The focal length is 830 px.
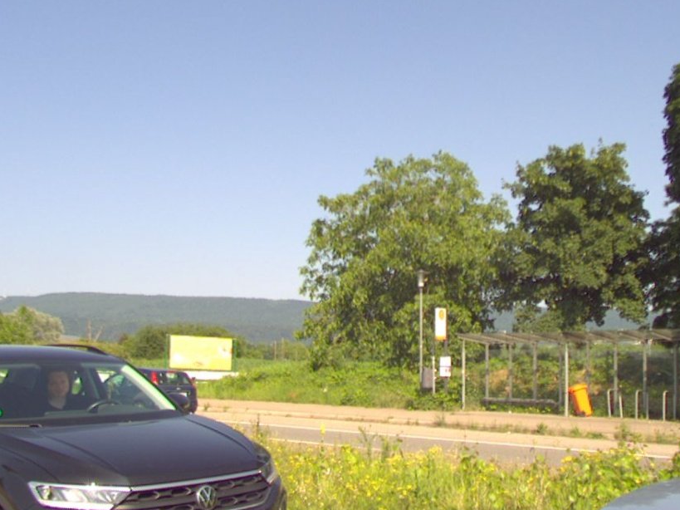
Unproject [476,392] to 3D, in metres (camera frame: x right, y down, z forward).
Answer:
(4.81, 4.65, 28.42)

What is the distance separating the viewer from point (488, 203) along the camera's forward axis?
131 ft

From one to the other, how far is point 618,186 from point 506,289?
5.91 metres

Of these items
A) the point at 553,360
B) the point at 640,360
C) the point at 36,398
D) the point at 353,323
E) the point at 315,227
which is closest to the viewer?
the point at 36,398

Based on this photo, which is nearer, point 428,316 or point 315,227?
point 428,316

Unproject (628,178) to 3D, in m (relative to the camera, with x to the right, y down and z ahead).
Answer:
(11.08, -2.83, 31.83)

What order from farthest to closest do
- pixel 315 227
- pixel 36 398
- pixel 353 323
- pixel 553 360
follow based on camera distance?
pixel 315 227, pixel 353 323, pixel 553 360, pixel 36 398

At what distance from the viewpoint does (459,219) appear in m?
34.6

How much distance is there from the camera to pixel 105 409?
629 cm

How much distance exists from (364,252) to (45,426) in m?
31.6

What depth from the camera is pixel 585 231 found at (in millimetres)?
31625

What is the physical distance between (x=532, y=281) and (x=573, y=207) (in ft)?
12.6

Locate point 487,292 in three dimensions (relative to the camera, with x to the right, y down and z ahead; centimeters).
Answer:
(694, 174, 3851)

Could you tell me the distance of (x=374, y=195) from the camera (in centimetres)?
3717

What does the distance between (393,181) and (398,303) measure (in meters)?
5.05

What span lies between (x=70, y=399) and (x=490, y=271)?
1112 inches

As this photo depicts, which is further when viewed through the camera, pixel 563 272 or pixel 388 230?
pixel 388 230

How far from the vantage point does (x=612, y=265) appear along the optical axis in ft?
106

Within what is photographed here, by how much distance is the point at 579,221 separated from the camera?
3209cm

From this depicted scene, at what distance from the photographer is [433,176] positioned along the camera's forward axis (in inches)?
1395

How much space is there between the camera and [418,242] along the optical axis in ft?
109

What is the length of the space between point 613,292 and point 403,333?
847cm

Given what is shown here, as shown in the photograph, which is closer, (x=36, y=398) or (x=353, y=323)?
(x=36, y=398)
